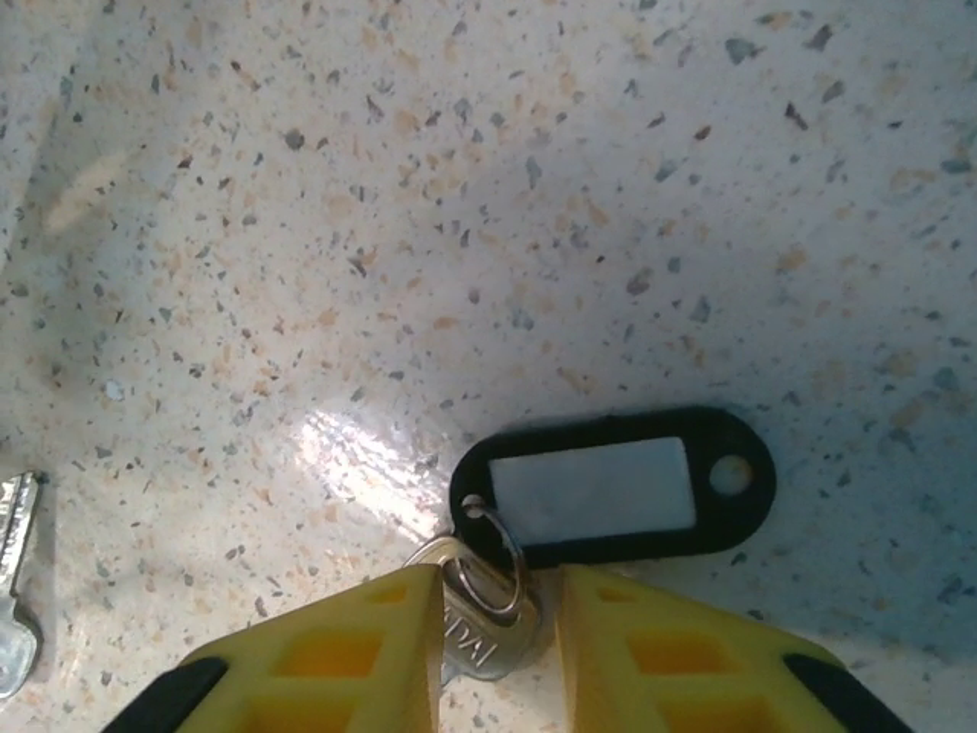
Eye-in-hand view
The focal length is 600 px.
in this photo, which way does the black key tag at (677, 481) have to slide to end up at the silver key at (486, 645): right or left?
left
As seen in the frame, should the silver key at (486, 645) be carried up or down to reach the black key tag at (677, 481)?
up
